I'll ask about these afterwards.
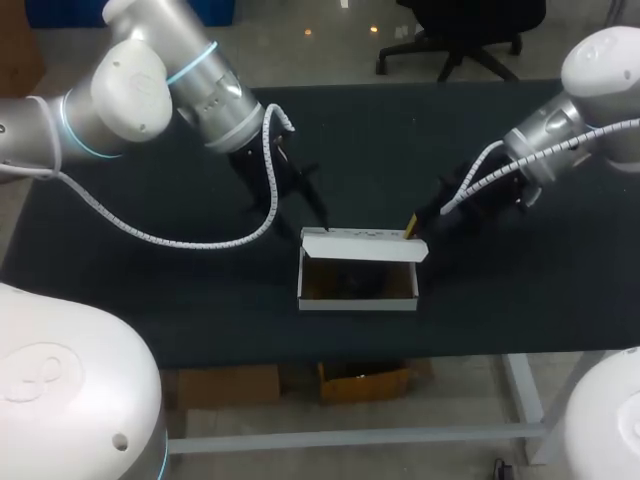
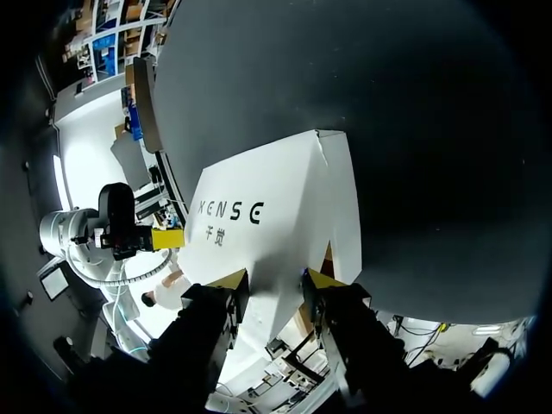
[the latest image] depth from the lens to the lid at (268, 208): 12.7 cm
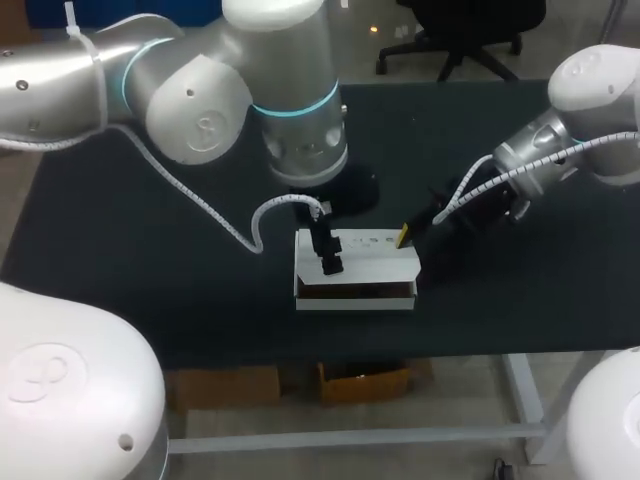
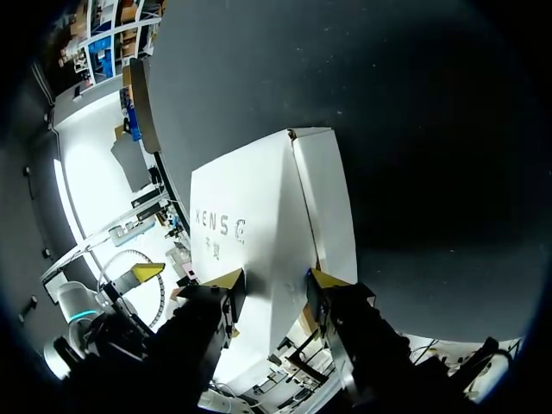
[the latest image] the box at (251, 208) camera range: 10.8 cm
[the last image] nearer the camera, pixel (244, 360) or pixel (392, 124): Pixel (392, 124)
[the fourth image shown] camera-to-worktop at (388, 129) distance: 7.9 cm
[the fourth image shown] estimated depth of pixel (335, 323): 6.1 cm
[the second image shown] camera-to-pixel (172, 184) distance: 120.6 cm
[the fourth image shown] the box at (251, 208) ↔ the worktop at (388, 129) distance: 9.2 cm
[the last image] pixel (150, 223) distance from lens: 138.3 cm
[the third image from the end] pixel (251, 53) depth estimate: 14.7 cm
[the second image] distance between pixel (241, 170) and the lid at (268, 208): 5.9 cm
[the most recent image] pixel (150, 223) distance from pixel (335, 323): 179.4 cm
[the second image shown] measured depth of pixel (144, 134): 126.1 cm
